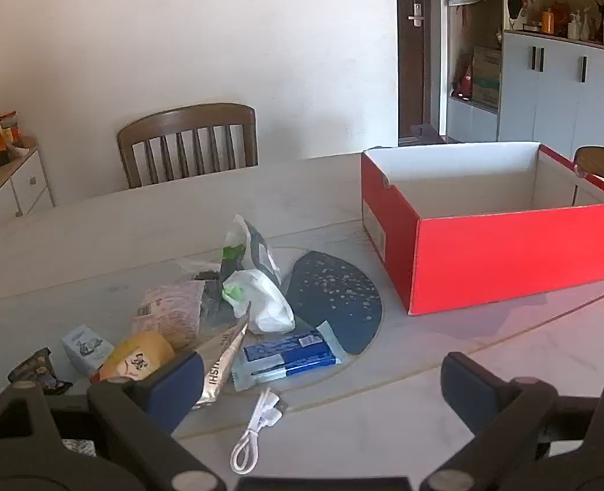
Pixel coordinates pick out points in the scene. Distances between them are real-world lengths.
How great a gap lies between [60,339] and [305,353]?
0.28 m

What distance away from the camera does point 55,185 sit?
1324 millimetres

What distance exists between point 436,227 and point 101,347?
1.059ft

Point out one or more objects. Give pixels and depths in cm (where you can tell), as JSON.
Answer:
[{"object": "white cable", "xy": [249, 437]}, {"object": "box", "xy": [517, 258], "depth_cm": 39.9}, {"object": "blue packet", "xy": [291, 354], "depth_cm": 37.2}]

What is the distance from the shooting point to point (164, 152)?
1.37 meters

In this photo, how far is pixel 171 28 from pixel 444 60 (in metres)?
2.42

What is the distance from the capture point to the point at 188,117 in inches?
52.01

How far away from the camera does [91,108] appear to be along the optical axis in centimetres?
125.3

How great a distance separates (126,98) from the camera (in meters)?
1.28

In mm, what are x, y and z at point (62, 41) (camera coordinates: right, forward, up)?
(-766, 1117, 648)

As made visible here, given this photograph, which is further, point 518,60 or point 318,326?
point 518,60

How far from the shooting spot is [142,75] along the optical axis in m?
1.26

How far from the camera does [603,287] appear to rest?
42.6 cm

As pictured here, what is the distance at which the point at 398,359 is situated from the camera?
1.223 ft

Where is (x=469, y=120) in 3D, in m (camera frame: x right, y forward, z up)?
(1.215, 2.938, 0.926)

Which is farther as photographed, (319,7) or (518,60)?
(518,60)

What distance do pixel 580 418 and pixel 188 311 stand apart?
0.36 metres

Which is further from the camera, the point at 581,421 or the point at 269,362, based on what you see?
the point at 269,362
